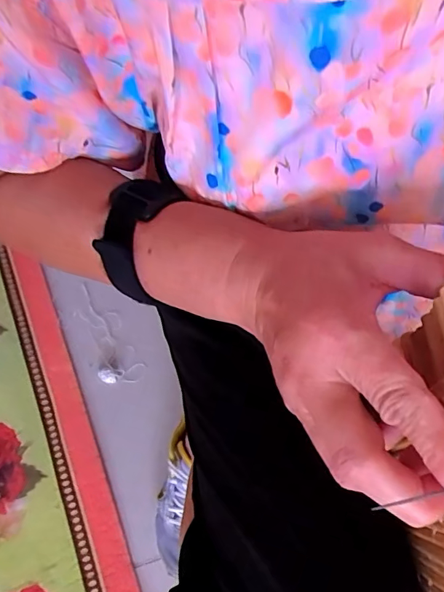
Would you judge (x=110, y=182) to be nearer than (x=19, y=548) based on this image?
Yes

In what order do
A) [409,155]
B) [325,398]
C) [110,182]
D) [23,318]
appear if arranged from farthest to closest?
[23,318], [110,182], [409,155], [325,398]

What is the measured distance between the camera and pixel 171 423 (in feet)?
2.28

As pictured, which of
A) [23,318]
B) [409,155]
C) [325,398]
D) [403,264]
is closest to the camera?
[325,398]

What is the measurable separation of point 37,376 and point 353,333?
0.62 meters

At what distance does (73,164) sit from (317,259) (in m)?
0.18

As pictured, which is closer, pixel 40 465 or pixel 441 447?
pixel 441 447

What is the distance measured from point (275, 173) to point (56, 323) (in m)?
0.60

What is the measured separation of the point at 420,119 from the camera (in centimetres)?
21.5

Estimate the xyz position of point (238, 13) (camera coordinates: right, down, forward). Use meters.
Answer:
(0.008, -0.104, 0.191)

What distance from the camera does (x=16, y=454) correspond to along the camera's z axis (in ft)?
2.14

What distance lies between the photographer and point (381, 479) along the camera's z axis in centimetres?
15.7

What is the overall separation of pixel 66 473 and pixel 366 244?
575mm

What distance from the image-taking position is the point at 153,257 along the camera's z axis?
0.872 feet

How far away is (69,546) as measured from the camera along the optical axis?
1.957 feet

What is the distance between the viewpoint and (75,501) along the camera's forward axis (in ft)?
2.04

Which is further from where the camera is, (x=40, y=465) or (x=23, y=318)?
(x=23, y=318)

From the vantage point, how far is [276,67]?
0.20 meters

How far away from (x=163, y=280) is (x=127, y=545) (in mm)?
475

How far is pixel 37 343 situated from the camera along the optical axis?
0.73 metres

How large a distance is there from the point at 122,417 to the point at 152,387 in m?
0.06

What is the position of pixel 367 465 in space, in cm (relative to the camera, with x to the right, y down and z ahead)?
(5.3, 6.1, 15.9)

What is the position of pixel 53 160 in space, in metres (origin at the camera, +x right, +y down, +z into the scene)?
(-0.097, -0.077, 0.300)
